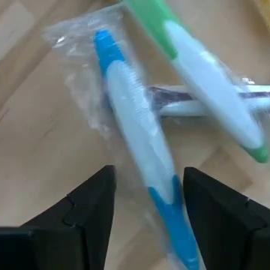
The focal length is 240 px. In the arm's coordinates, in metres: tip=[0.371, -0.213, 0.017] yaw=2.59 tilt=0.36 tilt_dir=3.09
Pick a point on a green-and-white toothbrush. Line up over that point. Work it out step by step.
Green-and-white toothbrush: at (206, 83)
Spot straight below the gripper: (147, 179)
Gap right in the picture ≈ 0.020 m
Gap up in the picture ≈ 0.042 m
Picture right, in the arm's axes = (cos(yaw), sin(yaw)) = (cos(2.59), sin(2.59)) = (-0.852, 0.524)
Picture up, in the arm's axes = (-sin(yaw), cos(yaw)) = (-0.524, -0.852)
Move = gap right × picture right + gap up × picture up = 0.020 × (-0.852, 0.524) + 0.042 × (-0.524, -0.852) = (-0.039, -0.025) m
Target = tip + move = (0.371, -0.213) + (-0.039, -0.025) = (0.332, -0.238) m
Length of the move = √((-0.039)² + (-0.025)²) = 0.046 m
Lined up before the move (within 0.02 m)? 0.046 ≥ 0.02, so no
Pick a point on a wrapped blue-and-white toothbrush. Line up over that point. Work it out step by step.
Wrapped blue-and-white toothbrush: at (139, 146)
Spot straight below the gripper: (147, 179)
Gap right in the picture ≈ -0.007 m
Gap up in the picture ≈ 0.017 m
Picture right, in the arm's axes = (cos(yaw), sin(yaw)) = (cos(2.59), sin(2.59)) = (-0.852, 0.524)
Picture up, in the arm's axes = (-sin(yaw), cos(yaw)) = (-0.524, -0.852)
Move = gap right × picture right + gap up × picture up = -0.007 × (-0.852, 0.524) + 0.017 × (-0.524, -0.852) = (-0.003, -0.018) m
Target = tip + move = (0.371, -0.213) + (-0.003, -0.018) = (0.368, -0.231) m
Length of the move = √((-0.003)² + (-0.018)²) = 0.018 m
Lined up before the move (within 0.02 m)? 0.018 < 0.02, so yes
